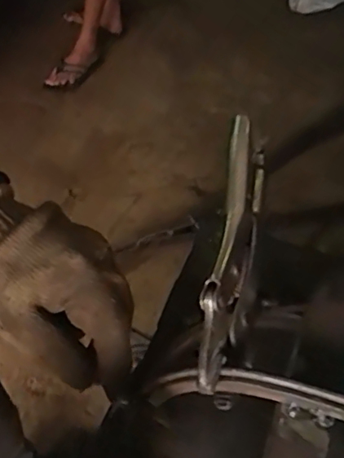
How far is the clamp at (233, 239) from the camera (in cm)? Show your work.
Edge pixels: (251, 125), (200, 389)
True size ≈ 16.1 cm
Size in pixels = √((251 - 200)² + (389 - 125)²) = 269 px
Focal length ≈ 530 px
Depth = focal length · true size / size in pixels = 530 · 16.1 / 269 = 31.7 cm
